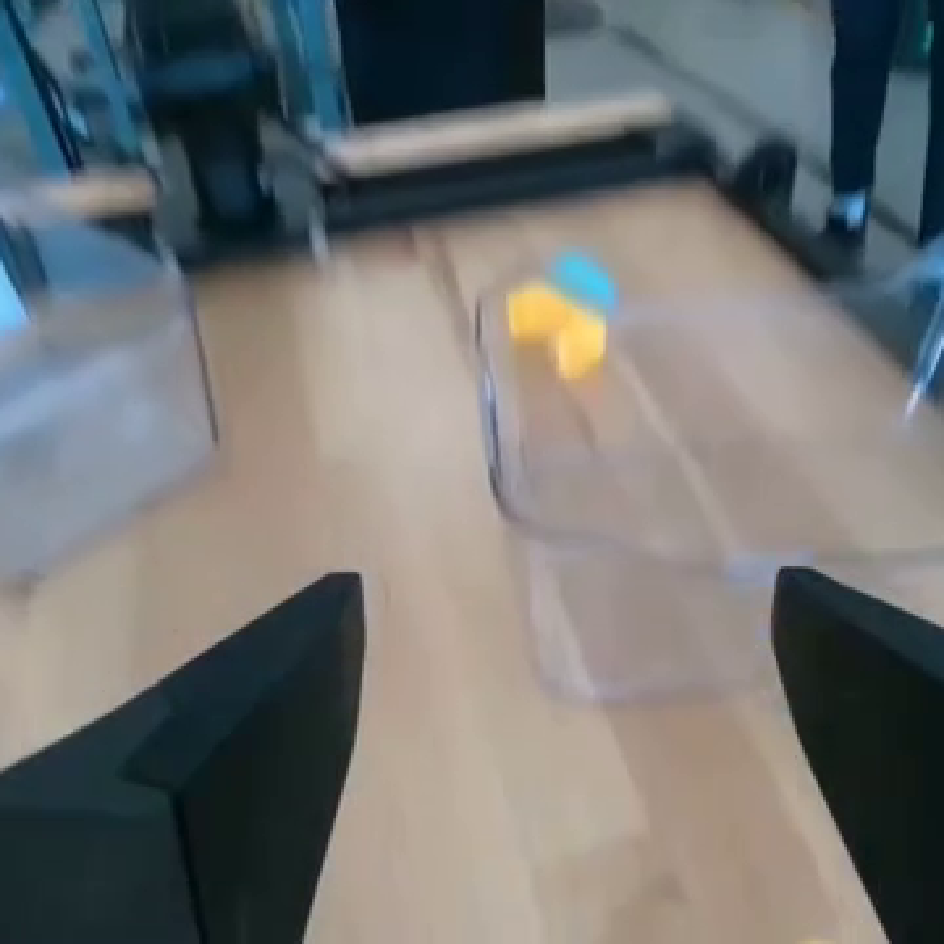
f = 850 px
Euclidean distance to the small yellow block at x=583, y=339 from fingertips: 16 in
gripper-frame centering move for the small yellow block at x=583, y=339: right 1 in / down 2 in
